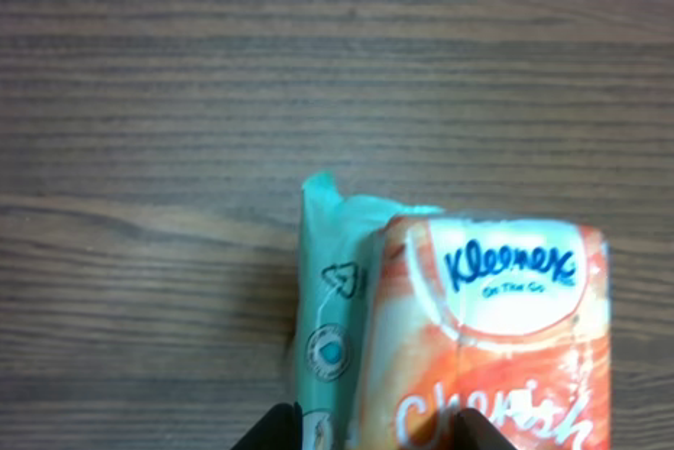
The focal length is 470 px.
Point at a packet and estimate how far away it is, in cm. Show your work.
Pixel: (489, 326)
Edge pixels: (362, 367), (608, 367)
Size in pixels = 608 - 362 = 246 px
Physical size ≈ 5.2 cm
Depth = focal length · physical size / size in pixels = 470 · 5.2 / 246 = 9.9 cm
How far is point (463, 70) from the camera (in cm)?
23.9
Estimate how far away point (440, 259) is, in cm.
9.3
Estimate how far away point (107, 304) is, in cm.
19.3
